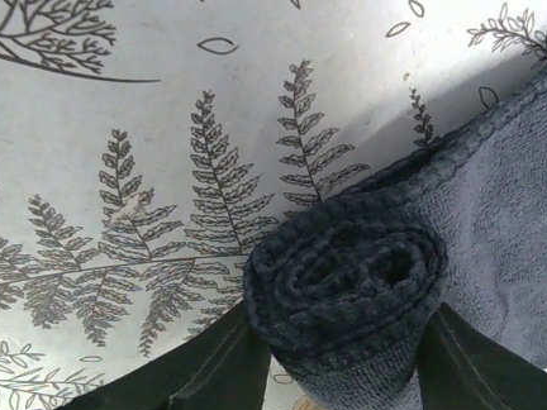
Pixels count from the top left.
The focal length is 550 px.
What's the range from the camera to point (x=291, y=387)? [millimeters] 183 mm from the camera.
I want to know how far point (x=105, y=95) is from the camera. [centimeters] 10.2 cm from the camera.
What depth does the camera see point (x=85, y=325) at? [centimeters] Approximately 13.6 cm.
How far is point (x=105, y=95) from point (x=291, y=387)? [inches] I'd say 4.7 in.
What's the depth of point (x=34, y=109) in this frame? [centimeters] Close to 10.0 cm.
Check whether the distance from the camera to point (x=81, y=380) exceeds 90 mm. Yes.
